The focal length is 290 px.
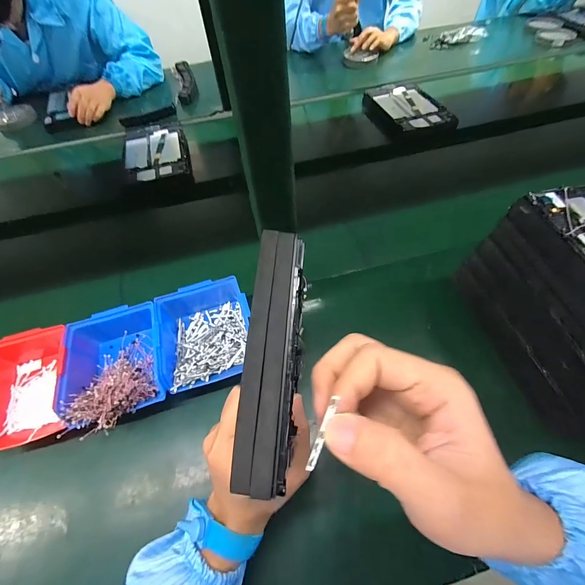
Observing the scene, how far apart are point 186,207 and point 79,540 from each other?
639mm

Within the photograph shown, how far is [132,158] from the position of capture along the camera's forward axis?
700 mm

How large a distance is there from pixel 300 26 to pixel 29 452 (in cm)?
131.3

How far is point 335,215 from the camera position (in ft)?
2.54

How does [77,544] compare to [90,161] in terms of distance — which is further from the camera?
[90,161]

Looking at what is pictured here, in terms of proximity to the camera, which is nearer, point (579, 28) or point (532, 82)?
point (579, 28)

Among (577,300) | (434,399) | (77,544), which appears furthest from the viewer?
(77,544)

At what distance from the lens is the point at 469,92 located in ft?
4.87

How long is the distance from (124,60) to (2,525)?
113.4 centimetres

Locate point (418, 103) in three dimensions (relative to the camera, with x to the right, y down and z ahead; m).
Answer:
(0.336, -0.506, 0.781)

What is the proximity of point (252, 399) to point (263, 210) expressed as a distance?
0.675 ft

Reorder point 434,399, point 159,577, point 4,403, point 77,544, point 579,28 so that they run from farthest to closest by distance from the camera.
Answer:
point 579,28
point 4,403
point 77,544
point 159,577
point 434,399

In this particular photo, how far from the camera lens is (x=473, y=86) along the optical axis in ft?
4.79

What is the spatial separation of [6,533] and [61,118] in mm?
975

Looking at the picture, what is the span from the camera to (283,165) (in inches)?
10.54

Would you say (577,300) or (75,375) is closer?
(577,300)

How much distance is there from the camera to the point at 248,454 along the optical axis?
149 millimetres

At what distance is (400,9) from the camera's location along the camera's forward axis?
1030mm

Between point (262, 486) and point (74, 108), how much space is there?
1085 millimetres

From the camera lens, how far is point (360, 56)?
967mm

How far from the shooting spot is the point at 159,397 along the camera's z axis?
366mm

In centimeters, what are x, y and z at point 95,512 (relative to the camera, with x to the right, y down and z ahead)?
(-23.6, 26.3, 34.9)

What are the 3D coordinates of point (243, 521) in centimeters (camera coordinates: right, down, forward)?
(-4.0, 18.9, 24.0)
